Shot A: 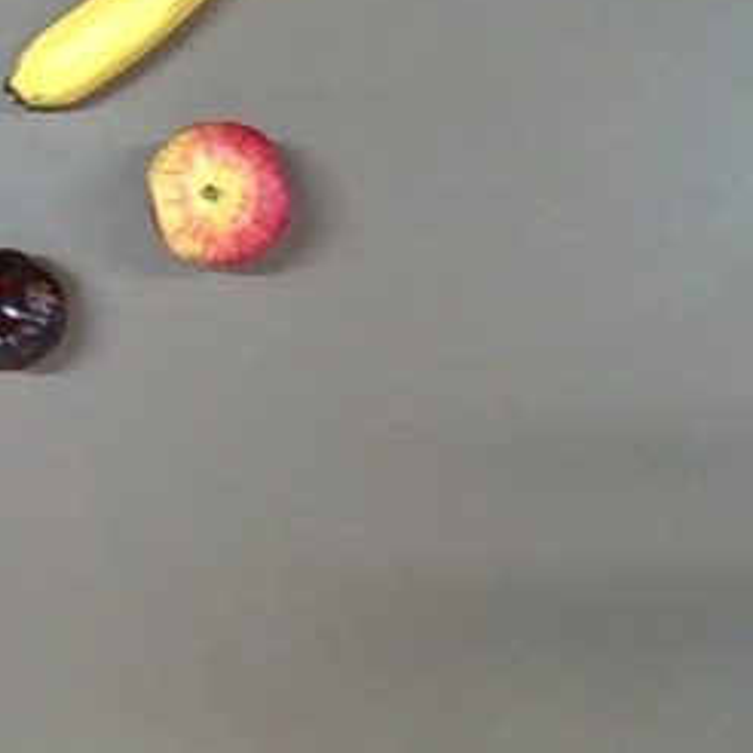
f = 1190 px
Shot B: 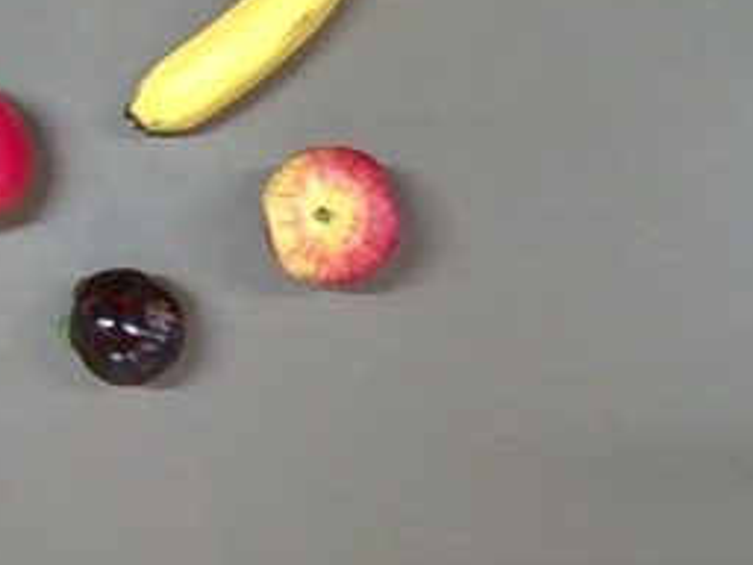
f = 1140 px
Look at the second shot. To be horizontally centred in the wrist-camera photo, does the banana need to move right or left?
right

